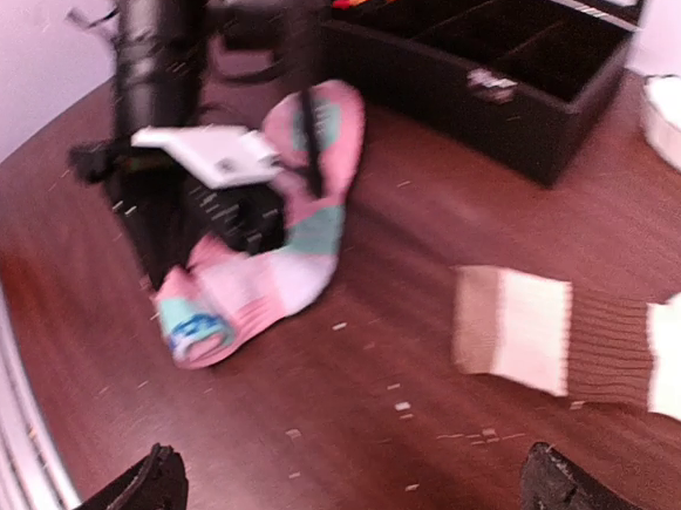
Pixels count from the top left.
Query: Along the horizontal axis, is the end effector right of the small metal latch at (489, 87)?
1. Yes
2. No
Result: 2
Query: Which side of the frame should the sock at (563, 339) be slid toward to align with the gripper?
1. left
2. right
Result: 1
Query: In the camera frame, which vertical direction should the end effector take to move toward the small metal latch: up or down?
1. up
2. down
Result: 1
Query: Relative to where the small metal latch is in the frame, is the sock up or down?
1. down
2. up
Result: 1
